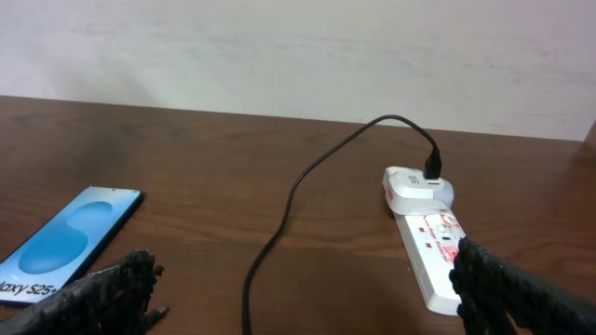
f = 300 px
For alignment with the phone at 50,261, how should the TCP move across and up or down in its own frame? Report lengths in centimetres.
22.3 to the left, then 12.0 down
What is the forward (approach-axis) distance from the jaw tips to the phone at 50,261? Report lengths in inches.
5.4
